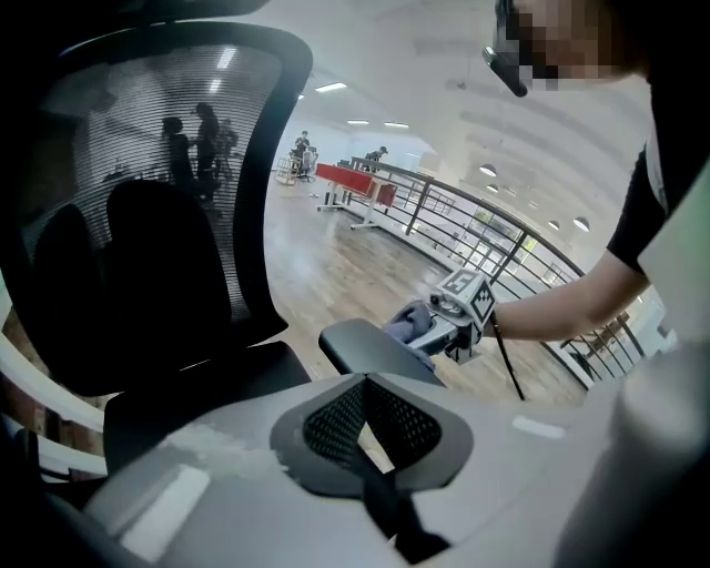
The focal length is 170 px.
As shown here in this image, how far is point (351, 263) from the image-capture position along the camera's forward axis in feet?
5.384

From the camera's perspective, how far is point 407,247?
2392mm

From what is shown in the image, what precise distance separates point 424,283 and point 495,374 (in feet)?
3.579

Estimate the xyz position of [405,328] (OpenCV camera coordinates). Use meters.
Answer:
(0.064, 0.058, 0.241)

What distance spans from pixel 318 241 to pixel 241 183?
1.730 metres

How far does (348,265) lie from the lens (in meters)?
1.601

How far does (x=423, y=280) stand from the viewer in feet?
5.887

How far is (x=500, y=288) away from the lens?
1.998 meters

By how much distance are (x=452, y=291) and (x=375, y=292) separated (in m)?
1.139

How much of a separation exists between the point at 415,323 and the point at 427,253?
232.7 cm

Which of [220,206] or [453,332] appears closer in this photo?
[220,206]

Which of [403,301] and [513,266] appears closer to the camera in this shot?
[403,301]

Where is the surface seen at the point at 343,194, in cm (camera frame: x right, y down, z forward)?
(-35.9, -180.0, 292.1)

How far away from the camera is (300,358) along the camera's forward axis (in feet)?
2.613

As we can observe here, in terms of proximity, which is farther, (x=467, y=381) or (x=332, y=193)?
(x=332, y=193)

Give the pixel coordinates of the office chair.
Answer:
[145,223]

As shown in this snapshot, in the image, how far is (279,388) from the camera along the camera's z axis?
0.898ft

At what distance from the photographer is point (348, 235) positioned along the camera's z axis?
213.3cm
